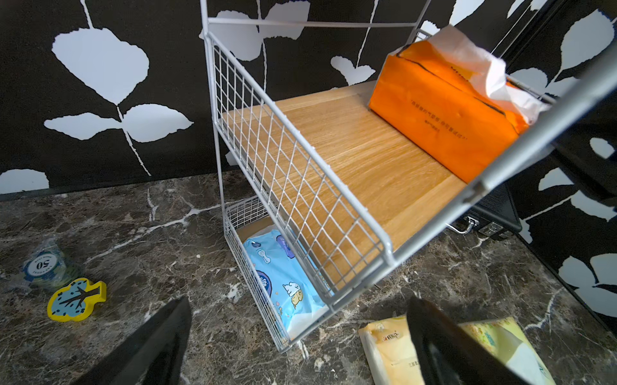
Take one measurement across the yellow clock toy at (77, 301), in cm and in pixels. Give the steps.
Actual size ~ 5.0 cm
Edge pixels: (67, 285), (87, 317)
Apparent size = sqrt((87 - 67)**2 + (317 - 285)**2) = 38 px
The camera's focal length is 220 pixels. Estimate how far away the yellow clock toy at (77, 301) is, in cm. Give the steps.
Distance = focal length * actual size / apparent size = 220 * 5.0 / 38 = 28.9 cm
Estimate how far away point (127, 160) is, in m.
0.416
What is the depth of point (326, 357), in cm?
32.3
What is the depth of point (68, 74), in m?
0.292
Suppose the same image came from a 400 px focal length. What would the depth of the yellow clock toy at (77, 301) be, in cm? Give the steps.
Distance = focal length * actual size / apparent size = 400 * 5.0 / 38 = 52.6 cm
